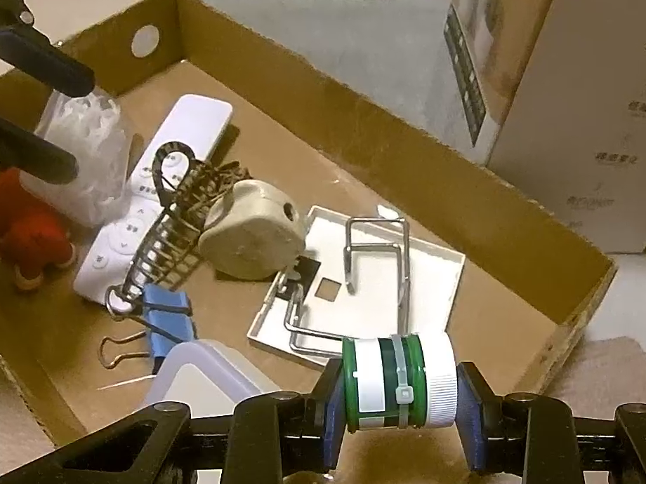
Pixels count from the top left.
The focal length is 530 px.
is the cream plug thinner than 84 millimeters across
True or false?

true

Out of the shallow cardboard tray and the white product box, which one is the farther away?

That's the shallow cardboard tray.

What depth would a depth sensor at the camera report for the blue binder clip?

About 229 millimeters.

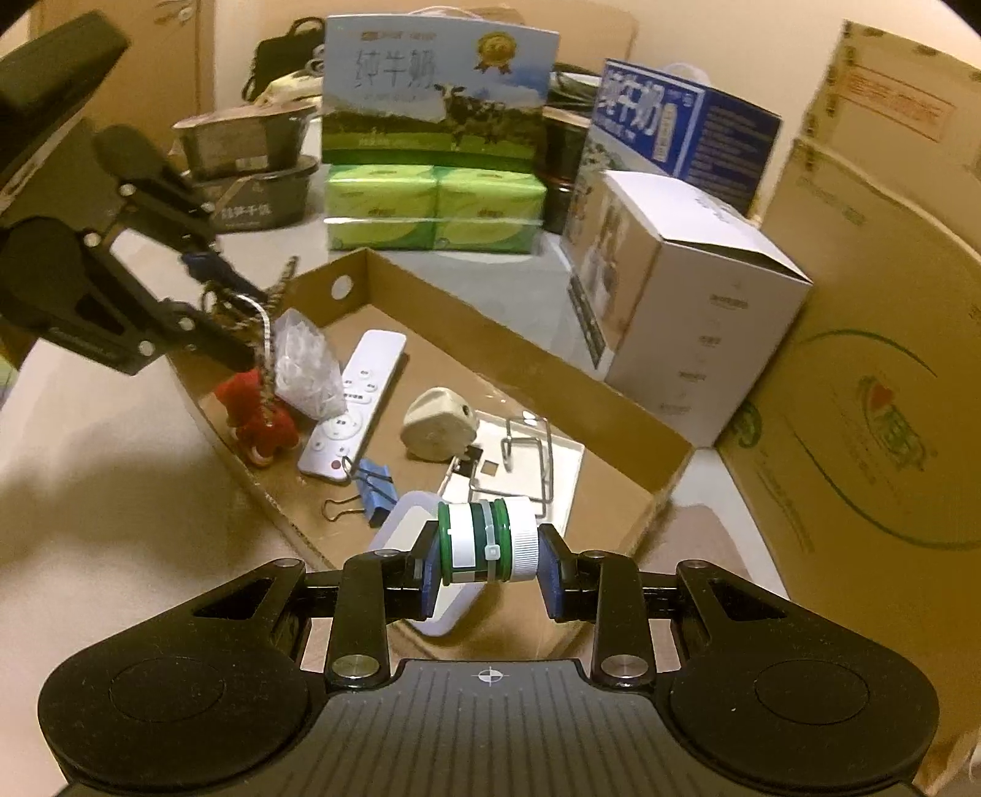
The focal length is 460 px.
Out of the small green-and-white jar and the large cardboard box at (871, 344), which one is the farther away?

That's the large cardboard box.

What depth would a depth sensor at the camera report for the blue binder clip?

About 288 millimeters.

